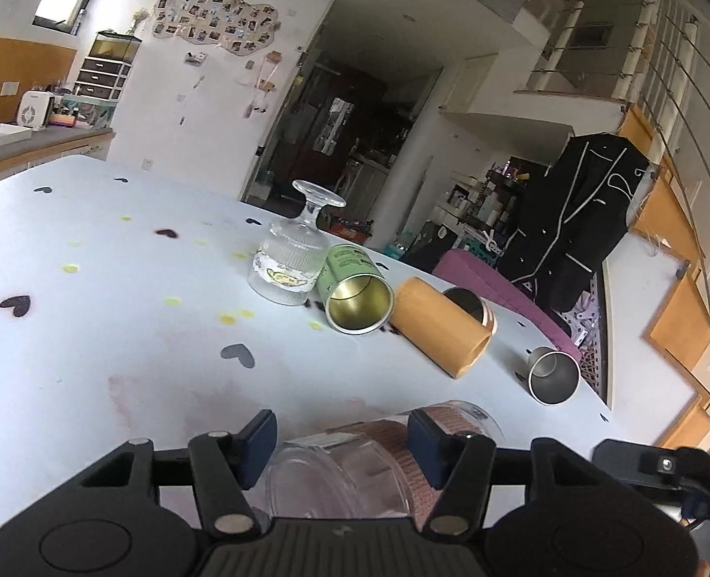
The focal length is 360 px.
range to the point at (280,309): 371 mm.
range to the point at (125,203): 435 mm.
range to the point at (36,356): 163 mm.
